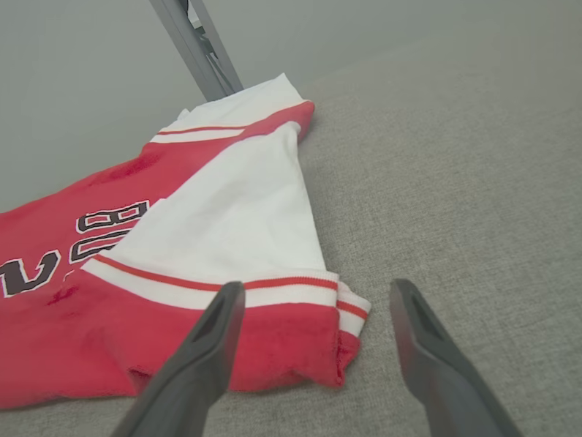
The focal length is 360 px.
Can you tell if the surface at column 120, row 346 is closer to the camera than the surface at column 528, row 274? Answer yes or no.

No

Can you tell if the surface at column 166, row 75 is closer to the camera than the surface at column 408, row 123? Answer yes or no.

No

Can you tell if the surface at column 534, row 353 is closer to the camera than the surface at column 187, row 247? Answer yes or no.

Yes

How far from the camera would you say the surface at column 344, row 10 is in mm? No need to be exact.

Around 602 millimeters

